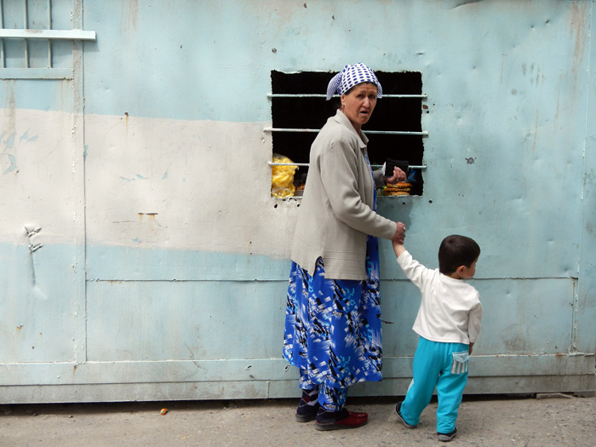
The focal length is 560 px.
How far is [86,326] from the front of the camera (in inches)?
124

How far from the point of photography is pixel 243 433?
2.98m

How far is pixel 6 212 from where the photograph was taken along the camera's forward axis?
306 cm

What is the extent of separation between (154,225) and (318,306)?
103 centimetres

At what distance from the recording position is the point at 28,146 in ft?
9.96

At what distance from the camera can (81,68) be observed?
3008 millimetres

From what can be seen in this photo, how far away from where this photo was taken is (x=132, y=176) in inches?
122

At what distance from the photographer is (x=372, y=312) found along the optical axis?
2.98m

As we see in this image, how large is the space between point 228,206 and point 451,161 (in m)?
1.29

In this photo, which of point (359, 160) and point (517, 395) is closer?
point (359, 160)

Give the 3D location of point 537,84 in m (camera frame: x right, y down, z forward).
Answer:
(1.35, -0.78, 3.18)

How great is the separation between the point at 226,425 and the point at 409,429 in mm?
993

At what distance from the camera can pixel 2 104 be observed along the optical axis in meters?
3.00

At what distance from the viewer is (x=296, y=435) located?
2951 mm

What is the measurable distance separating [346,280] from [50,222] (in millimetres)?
1642

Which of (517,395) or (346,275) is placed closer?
(346,275)

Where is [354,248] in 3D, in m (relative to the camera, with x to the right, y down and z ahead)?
(0.28, 0.12, 2.79)

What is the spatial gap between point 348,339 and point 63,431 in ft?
5.30

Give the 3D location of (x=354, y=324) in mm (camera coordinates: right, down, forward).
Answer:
(289, 518, 2881)

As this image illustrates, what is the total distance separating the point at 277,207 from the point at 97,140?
1.04 metres
